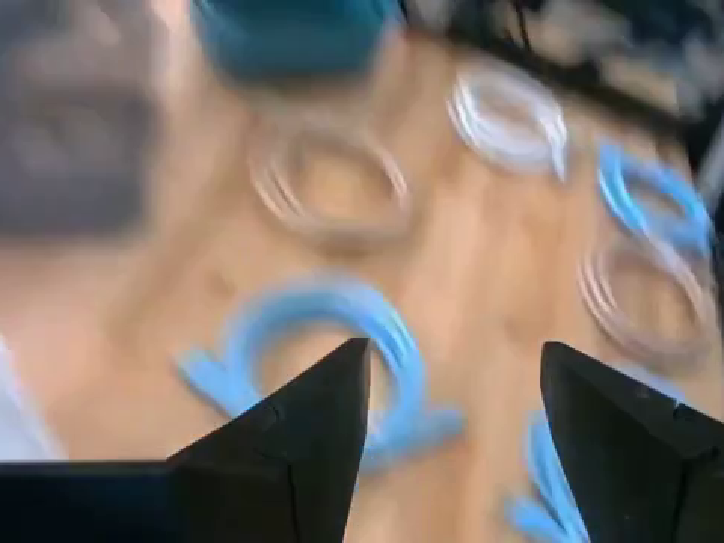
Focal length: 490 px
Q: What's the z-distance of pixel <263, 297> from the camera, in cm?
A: 34.1 cm
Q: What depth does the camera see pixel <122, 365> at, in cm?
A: 30.4 cm
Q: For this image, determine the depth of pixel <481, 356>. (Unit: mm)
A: 345 mm
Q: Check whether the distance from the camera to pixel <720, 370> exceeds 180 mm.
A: Yes
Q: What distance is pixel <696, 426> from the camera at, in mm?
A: 63 mm
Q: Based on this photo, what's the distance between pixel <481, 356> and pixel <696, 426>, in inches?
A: 11.3 in
